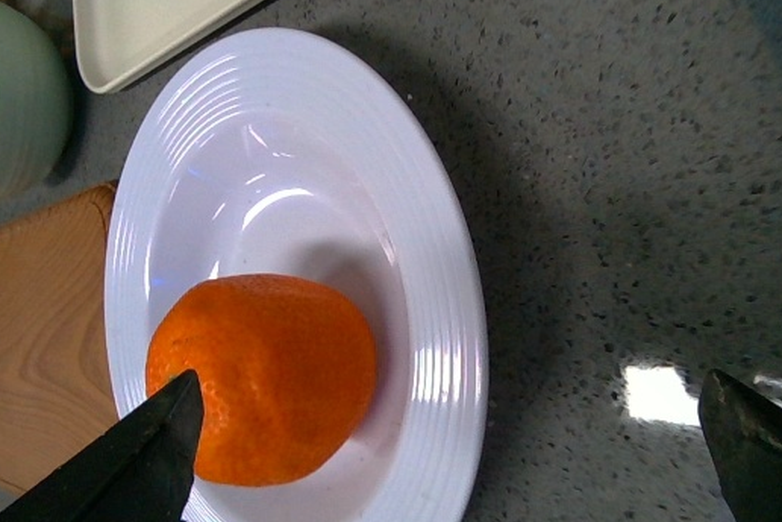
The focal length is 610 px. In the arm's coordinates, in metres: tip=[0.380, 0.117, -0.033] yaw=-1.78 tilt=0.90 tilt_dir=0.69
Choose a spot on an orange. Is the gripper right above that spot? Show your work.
Orange: at (278, 348)
Spot straight below the gripper: (642, 334)
Error right in the image: about -0.082 m
Error up in the image: about -0.008 m
Image right, in the arm's axes = (cos(yaw), sin(yaw)) = (cos(-1.78), sin(-1.78)) = (-0.208, -0.978)
Image up, in the arm's axes = (-sin(yaw), cos(yaw)) = (0.978, -0.208)
Move = error right * image right + error up * image up = -0.082 * (-0.208, -0.978) + (-0.008) * (0.978, -0.208) = (0.009, 0.082) m
New position = tip + move = (0.380, 0.117) + (0.009, 0.082) = (0.389, 0.199) m
Distance to move = sqrt(0.009^2 + 0.082^2) = 0.082 m
Lined up (within 0.02 m)? 0.082 >= 0.02, so no
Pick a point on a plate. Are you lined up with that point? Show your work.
Plate: at (278, 160)
Spot straight below the gripper: (642, 334)
Error right in the image: about -0.135 m
Error up in the image: about 0.055 m
Image right, in the arm's axes = (cos(yaw), sin(yaw)) = (cos(-1.78), sin(-1.78)) = (-0.208, -0.978)
Image up, in the arm's axes = (-sin(yaw), cos(yaw)) = (0.978, -0.208)
Move = error right * image right + error up * image up = -0.135 * (-0.208, -0.978) + 0.055 * (0.978, -0.208) = (0.082, 0.121) m
New position = tip + move = (0.380, 0.117) + (0.082, 0.121) = (0.462, 0.238) m
Distance to move = sqrt(0.082^2 + 0.121^2) = 0.146 m
Lined up (within 0.02 m)? 0.146 >= 0.02, so no
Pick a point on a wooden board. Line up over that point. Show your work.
Wooden board: at (35, 269)
Spot straight below the gripper: (642, 334)
Error right in the image: about -0.411 m
Error up in the image: about 0.002 m
Image right, in the arm's axes = (cos(yaw), sin(yaw)) = (cos(-1.78), sin(-1.78)) = (-0.208, -0.978)
Image up, in the arm's axes = (-sin(yaw), cos(yaw)) = (0.978, -0.208)
Move = error right * image right + error up * image up = -0.411 * (-0.208, -0.978) + 0.002 * (0.978, -0.208) = (0.087, 0.402) m
New position = tip + move = (0.380, 0.117) + (0.087, 0.402) = (0.467, 0.519) m
Distance to move = sqrt(0.087^2 + 0.402^2) = 0.411 m
Lined up already (within 0.02 m)? 0.411 >= 0.02, so no
